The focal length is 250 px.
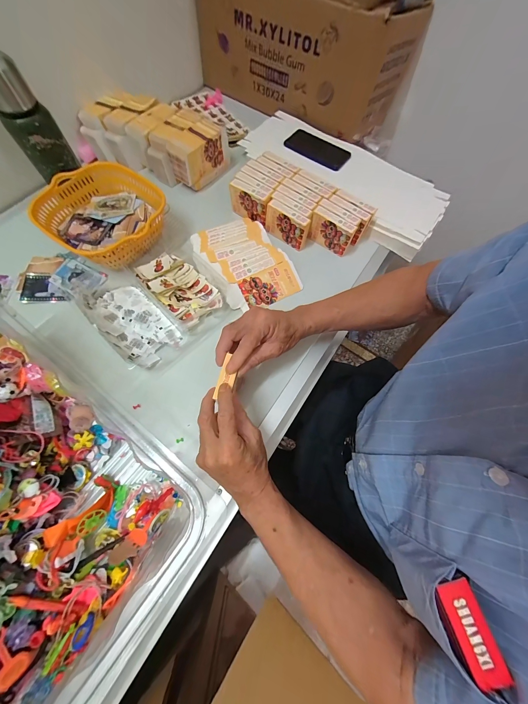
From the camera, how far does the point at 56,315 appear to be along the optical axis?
0.45 m

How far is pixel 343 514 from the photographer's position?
408 millimetres

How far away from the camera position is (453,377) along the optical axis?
25.6 centimetres

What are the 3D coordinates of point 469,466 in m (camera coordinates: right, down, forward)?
(0.158, 0.088, 0.191)

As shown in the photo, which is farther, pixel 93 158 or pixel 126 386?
pixel 93 158

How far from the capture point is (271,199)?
50.0cm

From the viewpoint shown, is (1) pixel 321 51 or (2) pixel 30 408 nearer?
(2) pixel 30 408

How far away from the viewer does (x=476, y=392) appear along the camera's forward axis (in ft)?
0.74

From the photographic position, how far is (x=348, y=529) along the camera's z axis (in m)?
0.39

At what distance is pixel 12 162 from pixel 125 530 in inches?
38.35

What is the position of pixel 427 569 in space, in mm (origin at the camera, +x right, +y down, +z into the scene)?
(130, 172, 197)

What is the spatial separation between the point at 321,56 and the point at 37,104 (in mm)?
620

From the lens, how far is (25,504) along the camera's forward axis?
0.30 metres

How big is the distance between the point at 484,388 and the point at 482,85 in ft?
1.46

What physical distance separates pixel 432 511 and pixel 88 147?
0.94 meters

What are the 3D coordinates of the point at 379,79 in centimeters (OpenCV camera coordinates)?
(32.7, -77.0, 70.0)

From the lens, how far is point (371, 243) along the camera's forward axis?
56.6cm

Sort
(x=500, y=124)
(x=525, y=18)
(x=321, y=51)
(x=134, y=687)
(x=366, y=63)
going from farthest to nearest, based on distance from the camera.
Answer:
(x=366, y=63)
(x=321, y=51)
(x=500, y=124)
(x=134, y=687)
(x=525, y=18)

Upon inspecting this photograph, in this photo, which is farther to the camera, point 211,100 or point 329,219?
point 211,100

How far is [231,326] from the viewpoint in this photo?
1.105 ft

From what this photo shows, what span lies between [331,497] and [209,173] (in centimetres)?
73.7

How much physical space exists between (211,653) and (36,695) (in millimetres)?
276

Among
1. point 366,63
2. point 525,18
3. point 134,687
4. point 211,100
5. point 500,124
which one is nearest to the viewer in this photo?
point 525,18
